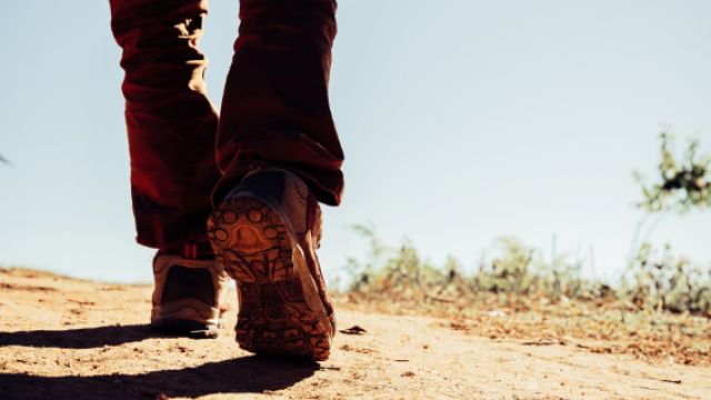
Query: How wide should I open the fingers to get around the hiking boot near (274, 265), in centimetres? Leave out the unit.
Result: 10.8
